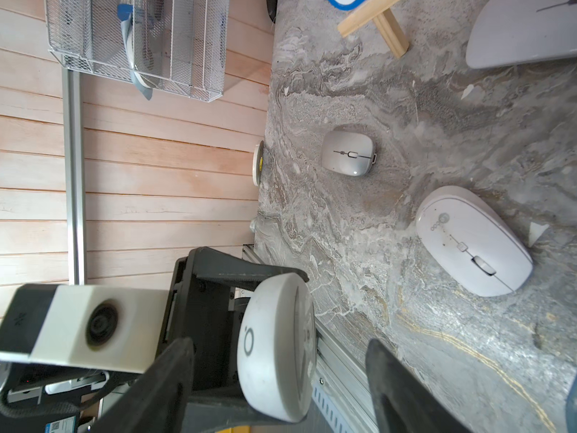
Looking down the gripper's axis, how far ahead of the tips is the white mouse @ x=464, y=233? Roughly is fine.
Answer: 0.12m
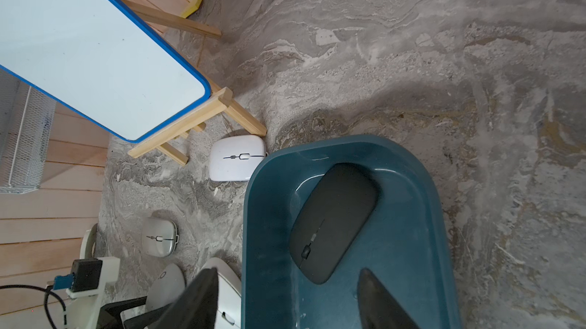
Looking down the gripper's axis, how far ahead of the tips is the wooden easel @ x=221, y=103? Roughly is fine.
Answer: 0.19m
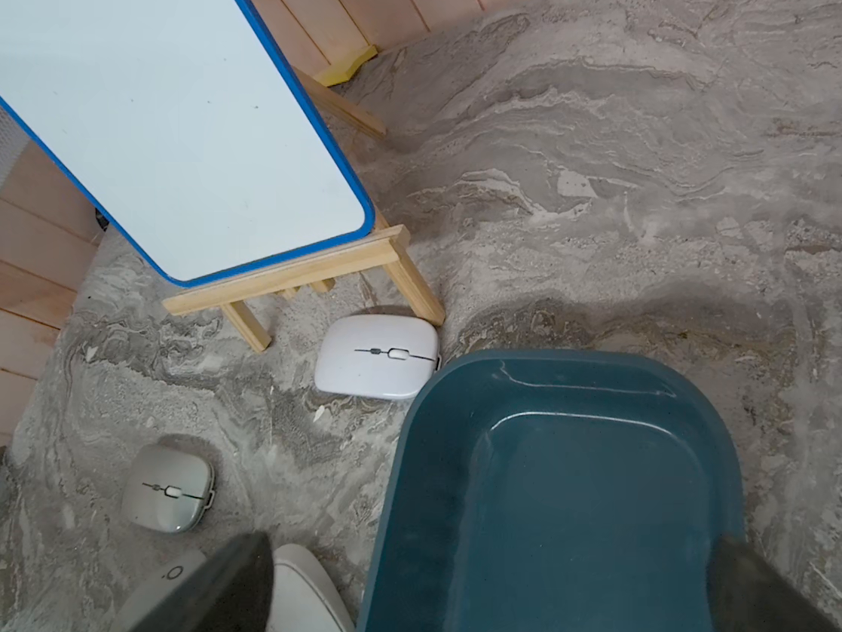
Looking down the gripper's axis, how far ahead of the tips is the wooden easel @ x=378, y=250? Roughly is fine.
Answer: 0.23m
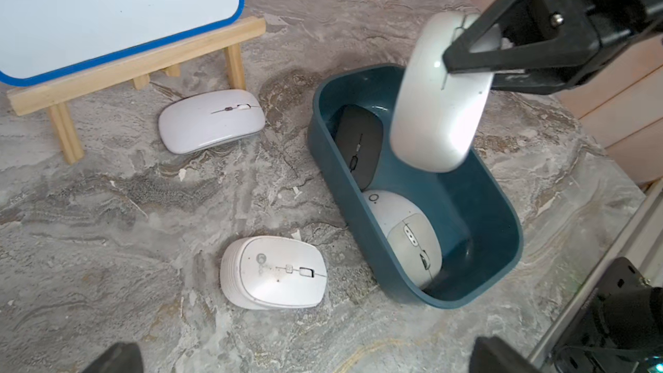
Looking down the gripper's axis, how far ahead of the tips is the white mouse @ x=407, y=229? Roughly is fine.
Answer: 0.21m
